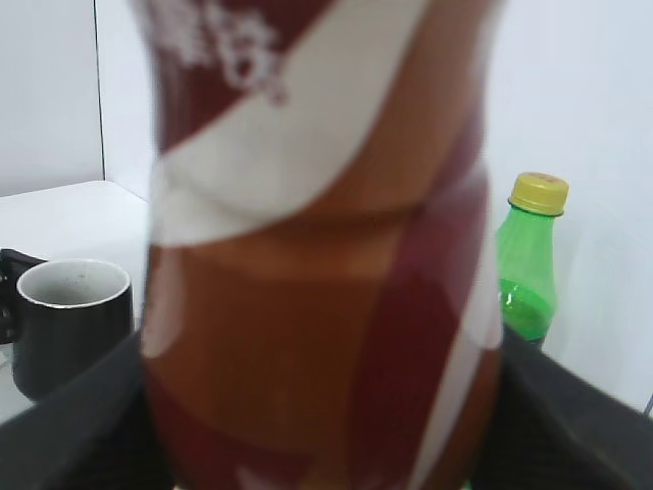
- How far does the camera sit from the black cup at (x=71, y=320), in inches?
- 14.2 inches
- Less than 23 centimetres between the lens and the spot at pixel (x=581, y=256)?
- No
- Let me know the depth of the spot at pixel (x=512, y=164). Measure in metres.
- 0.398 metres
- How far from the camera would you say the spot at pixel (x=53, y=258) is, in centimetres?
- 56.7 centimetres
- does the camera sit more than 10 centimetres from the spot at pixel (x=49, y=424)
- No
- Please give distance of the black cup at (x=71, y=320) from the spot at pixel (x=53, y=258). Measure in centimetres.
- 24.3 centimetres
